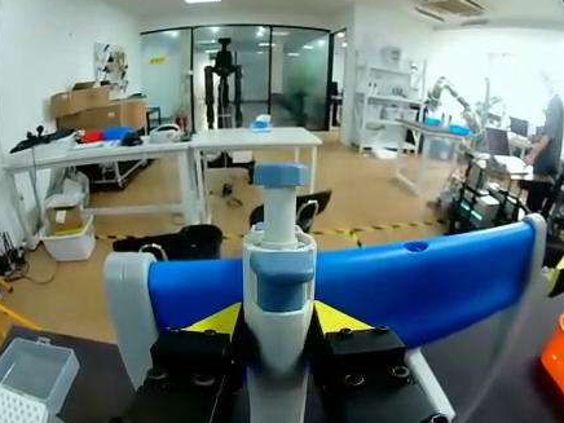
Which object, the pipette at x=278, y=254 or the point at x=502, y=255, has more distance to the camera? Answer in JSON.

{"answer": "point at x=502, y=255"}

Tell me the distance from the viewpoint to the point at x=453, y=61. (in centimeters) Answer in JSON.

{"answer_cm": 391.4}

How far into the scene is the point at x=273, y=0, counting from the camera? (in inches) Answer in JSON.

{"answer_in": 149.3}

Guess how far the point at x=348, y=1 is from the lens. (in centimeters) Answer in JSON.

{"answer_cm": 348.6}

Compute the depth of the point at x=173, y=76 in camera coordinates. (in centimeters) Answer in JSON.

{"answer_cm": 483.6}

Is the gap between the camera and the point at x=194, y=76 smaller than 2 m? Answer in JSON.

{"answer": false}

